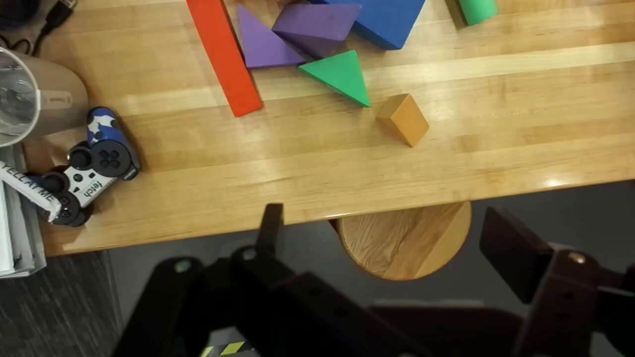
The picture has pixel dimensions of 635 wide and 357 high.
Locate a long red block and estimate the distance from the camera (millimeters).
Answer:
(225, 59), 436 millimeters

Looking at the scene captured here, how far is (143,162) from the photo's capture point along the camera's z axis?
48.4 centimetres

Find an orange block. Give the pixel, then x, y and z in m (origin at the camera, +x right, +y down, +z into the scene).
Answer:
[406,121], at (0.112, -0.072, 0.460)

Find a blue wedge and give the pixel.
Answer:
(389, 20)

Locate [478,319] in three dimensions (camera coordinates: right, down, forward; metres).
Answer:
(0.039, 0.035, 0.090)

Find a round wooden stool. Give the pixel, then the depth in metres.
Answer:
[404,243], 0.890 metres

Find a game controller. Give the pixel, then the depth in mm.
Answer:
(96, 169), 439 mm

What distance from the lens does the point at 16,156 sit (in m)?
0.45

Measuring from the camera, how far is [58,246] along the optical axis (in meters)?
0.49

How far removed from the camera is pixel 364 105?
0.47 metres

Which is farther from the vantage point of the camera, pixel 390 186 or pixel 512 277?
pixel 390 186

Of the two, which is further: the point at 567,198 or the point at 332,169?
the point at 567,198

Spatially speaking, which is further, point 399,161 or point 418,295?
point 418,295

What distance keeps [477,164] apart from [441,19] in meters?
0.21

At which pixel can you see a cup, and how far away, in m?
(57,101), 0.377 m

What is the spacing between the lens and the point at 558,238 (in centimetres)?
172.7

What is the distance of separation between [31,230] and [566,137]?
0.76m

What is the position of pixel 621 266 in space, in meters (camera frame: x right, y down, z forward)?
(1.504, 0.434, 1.804)

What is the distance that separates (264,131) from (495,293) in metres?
1.68

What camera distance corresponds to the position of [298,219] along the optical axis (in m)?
0.53

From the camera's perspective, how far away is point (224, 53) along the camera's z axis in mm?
434

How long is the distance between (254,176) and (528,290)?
0.41m

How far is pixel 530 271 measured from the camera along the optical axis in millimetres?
125
